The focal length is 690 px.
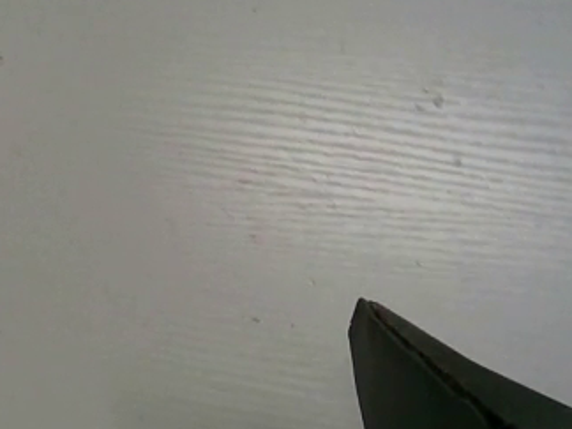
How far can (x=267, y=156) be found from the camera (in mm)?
263

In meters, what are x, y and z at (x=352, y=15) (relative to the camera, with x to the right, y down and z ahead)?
(0.024, -0.074, 0.264)

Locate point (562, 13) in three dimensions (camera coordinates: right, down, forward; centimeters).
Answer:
(9.2, -6.7, 24.8)

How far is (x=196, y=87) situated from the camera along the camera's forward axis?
10.78 inches

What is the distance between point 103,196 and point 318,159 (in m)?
0.089

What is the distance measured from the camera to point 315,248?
25.4 cm

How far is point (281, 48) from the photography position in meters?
0.268

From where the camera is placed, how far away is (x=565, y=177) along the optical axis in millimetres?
240

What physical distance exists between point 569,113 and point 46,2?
21.3cm

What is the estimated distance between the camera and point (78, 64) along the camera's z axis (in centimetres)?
28.8

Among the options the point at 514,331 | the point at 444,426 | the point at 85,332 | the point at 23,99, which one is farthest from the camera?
the point at 23,99

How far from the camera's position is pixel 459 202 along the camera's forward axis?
24.6 cm

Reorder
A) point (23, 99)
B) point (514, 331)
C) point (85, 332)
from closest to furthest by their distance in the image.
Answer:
1. point (514, 331)
2. point (85, 332)
3. point (23, 99)

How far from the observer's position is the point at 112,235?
27.3 cm

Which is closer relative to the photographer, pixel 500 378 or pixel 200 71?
pixel 500 378

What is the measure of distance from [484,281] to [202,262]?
0.101 m

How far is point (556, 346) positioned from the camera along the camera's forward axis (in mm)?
233

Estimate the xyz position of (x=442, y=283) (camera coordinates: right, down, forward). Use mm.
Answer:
(52, 24, 243)

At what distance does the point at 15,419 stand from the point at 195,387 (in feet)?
0.266

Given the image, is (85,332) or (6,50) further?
(6,50)

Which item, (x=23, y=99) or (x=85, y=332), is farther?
(x=23, y=99)

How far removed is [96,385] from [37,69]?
0.138 meters

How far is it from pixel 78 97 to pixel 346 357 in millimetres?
152
